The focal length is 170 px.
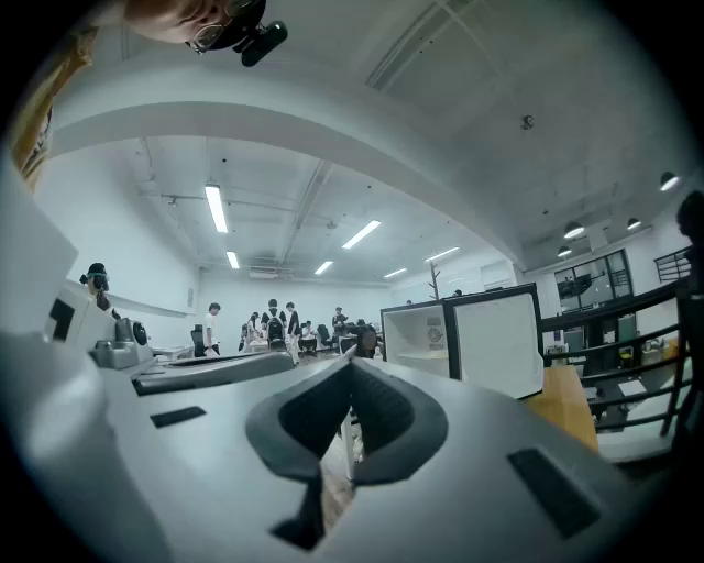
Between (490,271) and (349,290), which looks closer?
(490,271)

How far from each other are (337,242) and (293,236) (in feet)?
4.170

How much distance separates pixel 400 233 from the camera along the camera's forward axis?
4495mm

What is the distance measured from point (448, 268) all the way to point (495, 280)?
5.168 ft

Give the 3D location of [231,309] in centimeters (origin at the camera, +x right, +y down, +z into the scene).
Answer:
(-361.2, 91.7, 430.7)

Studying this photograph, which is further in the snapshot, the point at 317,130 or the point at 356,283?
the point at 356,283

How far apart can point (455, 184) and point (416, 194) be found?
688 millimetres

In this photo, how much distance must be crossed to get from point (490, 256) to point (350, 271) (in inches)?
178.60

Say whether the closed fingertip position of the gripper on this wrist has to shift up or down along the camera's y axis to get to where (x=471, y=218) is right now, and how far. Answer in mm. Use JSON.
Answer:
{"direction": "up", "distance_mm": 750}

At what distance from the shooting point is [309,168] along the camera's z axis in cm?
220.7

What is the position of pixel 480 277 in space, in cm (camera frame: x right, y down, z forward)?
(383.9, -4.1, 425.0)

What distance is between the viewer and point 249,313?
448.1cm

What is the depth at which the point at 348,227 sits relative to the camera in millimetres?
3987

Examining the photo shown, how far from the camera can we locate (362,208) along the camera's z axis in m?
3.446

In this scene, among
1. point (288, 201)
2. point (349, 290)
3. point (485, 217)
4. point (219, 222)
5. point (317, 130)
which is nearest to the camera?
point (317, 130)

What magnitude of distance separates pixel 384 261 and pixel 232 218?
15.250 ft

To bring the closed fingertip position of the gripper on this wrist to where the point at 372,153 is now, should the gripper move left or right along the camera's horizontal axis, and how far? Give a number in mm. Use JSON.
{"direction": "right", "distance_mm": 129}

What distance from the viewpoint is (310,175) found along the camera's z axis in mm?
2330

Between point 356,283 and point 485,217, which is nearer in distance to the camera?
point 485,217

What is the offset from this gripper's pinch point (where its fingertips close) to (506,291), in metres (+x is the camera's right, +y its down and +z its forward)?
(0.563, -0.006, 0.362)

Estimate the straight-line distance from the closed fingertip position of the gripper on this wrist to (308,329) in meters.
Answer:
5.127

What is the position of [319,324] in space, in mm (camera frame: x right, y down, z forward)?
(-1026, 1457, 5099)

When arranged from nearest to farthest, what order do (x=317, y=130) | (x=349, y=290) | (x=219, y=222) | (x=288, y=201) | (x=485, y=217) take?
(x=317, y=130) < (x=485, y=217) < (x=219, y=222) < (x=288, y=201) < (x=349, y=290)

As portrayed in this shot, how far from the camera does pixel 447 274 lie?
5.125m

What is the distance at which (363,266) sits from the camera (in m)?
5.760

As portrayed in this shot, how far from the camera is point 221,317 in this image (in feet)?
13.469

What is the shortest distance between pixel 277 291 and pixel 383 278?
3.671 metres
